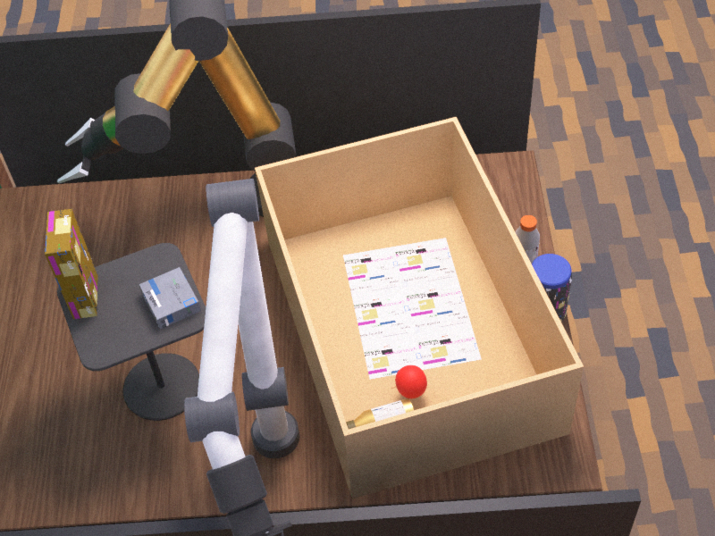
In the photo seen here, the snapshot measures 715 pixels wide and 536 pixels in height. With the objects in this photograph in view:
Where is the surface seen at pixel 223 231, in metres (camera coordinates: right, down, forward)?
(-0.194, -0.053, 1.610)

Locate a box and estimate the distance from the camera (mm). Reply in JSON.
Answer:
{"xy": [71, 263], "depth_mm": 1715}

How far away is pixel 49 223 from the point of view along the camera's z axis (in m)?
1.73

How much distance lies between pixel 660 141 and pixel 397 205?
150.4 cm

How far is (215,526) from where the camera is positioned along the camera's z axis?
165.8 centimetres

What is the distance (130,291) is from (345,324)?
44.6 cm

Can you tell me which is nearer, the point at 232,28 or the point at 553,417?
the point at 553,417

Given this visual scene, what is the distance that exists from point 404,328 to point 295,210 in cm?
32.4

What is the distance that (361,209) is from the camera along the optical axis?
7.371 ft

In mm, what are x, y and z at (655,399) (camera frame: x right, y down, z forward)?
(782, 346, 2907)

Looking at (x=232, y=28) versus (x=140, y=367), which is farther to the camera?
(x=232, y=28)

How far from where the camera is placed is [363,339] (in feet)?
6.86

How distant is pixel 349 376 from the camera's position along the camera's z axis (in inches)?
80.36

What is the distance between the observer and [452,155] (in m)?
2.20

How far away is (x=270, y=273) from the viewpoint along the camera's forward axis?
86.66 inches

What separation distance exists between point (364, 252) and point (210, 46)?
533mm

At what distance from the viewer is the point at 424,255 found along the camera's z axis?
2.21m

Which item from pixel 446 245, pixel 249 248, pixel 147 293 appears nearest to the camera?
pixel 249 248
